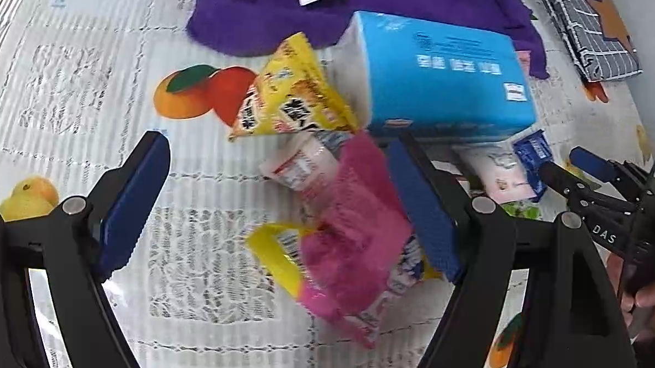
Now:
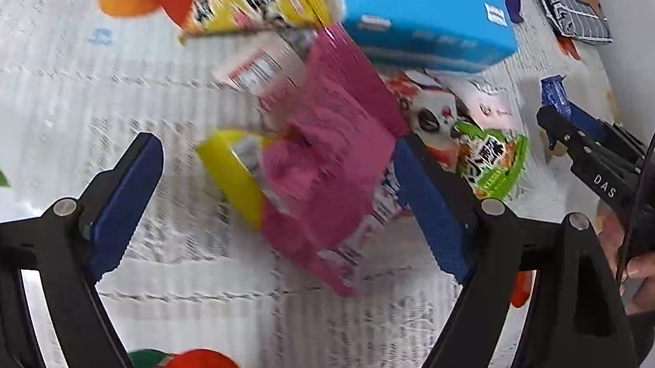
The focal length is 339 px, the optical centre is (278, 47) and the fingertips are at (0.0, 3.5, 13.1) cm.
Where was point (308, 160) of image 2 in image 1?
[337, 249]
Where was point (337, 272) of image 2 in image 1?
[361, 331]
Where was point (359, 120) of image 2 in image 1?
[378, 216]
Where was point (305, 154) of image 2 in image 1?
[335, 244]
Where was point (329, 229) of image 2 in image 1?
[353, 301]
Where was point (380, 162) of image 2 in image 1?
[396, 248]
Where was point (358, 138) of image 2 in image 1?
[377, 232]
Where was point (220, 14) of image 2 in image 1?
[264, 124]
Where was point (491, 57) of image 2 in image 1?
[511, 130]
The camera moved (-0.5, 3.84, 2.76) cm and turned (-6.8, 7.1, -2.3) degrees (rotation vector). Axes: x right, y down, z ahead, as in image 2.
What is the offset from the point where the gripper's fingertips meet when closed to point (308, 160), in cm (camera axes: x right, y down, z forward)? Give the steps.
Same point in image 1: (337, 249)
Lens distortion: too large to triangulate
Depth ≈ 12.7 cm
Right of the camera ≈ 1.2 cm
Down from the camera ≈ 4.4 cm
From the fingertips = (right, down, depth) − fingertips = (1.2, 4.4, 12.7) − (0.0, 3.5, 13.1) = (1.2, 0.9, -0.4) cm
Between the fingers? yes
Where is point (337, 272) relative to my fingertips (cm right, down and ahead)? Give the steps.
Same point in image 1: (361, 331)
Lens distortion: too large to triangulate
Depth ≈ 12.1 cm
Right of the camera ≈ 2.5 cm
Down from the camera ≈ 9.7 cm
From the fingertips = (right, down, depth) − fingertips = (2.5, 9.7, 12.1) − (0.0, 3.5, 13.1) = (2.5, 6.2, -1.0) cm
Between the fingers? no
